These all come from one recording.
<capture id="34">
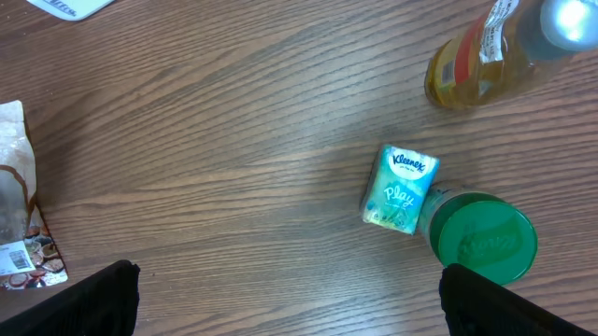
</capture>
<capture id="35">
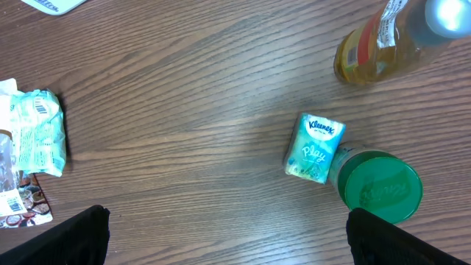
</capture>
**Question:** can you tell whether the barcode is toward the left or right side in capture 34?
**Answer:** left

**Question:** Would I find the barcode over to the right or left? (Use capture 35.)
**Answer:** right

